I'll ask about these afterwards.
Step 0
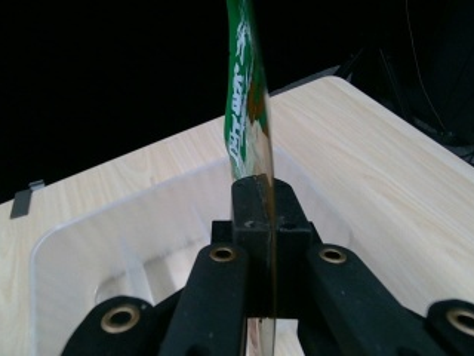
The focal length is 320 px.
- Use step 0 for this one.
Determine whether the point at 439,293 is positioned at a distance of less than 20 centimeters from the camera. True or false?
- false
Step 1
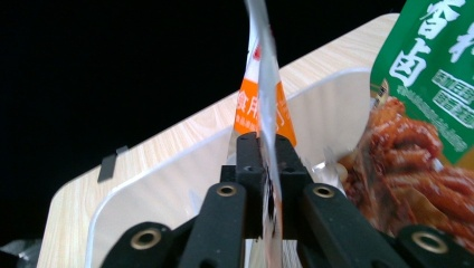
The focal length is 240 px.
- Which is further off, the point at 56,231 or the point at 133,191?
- the point at 56,231
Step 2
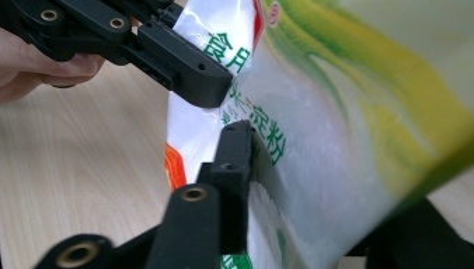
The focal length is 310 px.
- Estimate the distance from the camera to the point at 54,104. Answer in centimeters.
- approximately 30.4 centimeters
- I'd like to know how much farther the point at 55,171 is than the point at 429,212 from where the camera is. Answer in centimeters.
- approximately 19.3 centimeters
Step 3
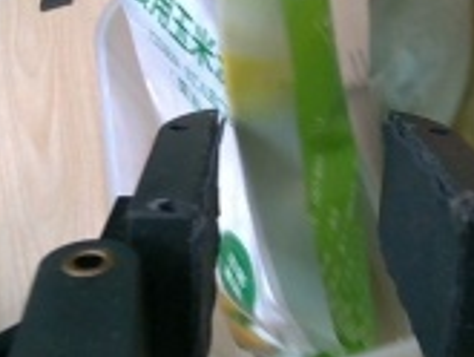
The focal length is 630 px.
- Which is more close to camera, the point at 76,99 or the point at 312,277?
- the point at 312,277
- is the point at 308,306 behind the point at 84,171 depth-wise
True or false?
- false
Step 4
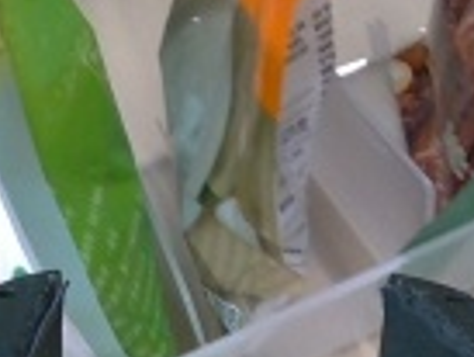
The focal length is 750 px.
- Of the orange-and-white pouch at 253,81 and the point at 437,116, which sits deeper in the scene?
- the point at 437,116
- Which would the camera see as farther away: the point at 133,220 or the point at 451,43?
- the point at 451,43
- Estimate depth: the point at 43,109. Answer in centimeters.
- approximately 21.0 centimeters
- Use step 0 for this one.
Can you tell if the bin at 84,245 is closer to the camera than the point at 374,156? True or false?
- true
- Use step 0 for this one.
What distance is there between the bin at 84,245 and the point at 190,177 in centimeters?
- approximately 11.7 centimeters
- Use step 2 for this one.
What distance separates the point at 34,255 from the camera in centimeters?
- approximately 21.6 centimeters
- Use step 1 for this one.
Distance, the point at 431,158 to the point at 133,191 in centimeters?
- approximately 18.9 centimeters
